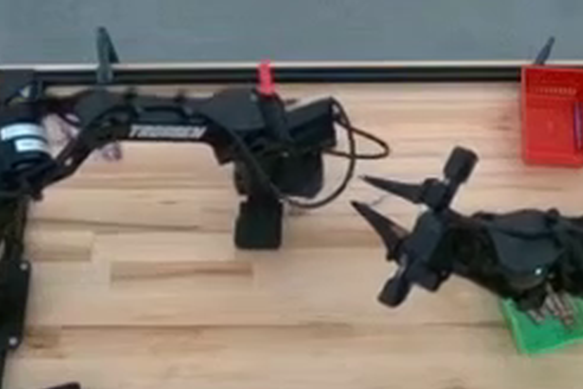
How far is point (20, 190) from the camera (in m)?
0.760
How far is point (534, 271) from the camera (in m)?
0.677
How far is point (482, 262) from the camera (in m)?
0.752
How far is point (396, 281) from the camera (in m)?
0.781
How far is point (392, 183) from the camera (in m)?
0.799
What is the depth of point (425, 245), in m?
0.717
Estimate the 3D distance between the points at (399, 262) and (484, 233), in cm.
9.5
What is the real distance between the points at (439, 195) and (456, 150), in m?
0.049
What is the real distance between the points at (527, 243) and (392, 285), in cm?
16.1
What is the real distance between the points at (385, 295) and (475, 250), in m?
0.105
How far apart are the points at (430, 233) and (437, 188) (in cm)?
7.3
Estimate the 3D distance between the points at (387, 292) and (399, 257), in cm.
4.0
